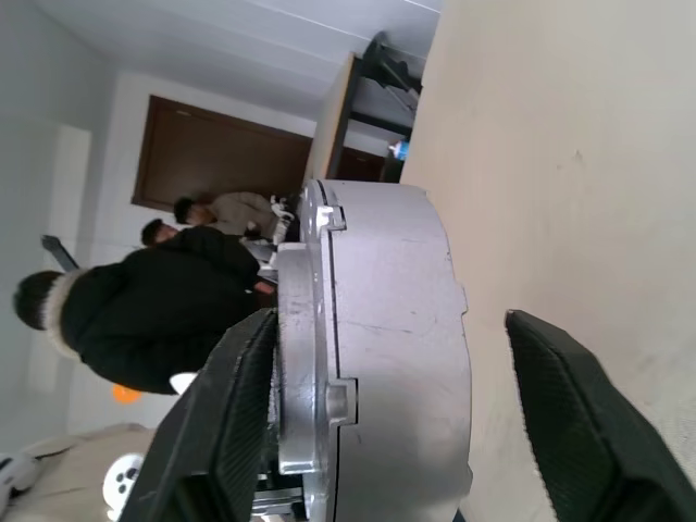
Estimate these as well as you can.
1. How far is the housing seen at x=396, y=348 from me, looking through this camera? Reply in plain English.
Approximately 8 cm.
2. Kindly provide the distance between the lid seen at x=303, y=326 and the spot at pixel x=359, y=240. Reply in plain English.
I get 2 cm.
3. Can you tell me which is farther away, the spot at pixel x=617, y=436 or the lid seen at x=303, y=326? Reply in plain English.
The lid seen at x=303, y=326 sits farther back.
